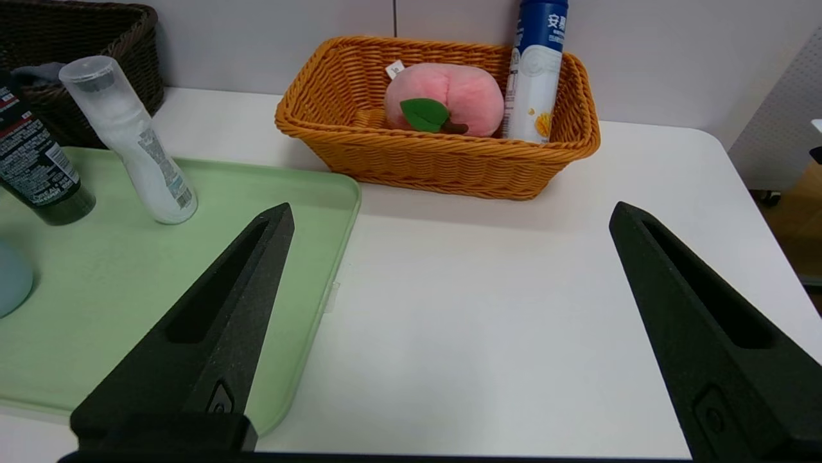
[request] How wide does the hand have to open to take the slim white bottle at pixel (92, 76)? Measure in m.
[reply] 0.036 metres.
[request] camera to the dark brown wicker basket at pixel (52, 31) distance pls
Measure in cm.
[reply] 53.9 centimetres.
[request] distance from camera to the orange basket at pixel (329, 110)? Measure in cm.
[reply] 47.1 centimetres.
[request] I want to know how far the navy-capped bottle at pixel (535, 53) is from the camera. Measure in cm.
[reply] 39.8 centimetres.
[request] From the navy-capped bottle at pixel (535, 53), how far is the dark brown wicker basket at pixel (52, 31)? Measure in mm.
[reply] 609 millimetres.
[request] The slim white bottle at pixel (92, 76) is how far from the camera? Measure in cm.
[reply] 29.6 centimetres.
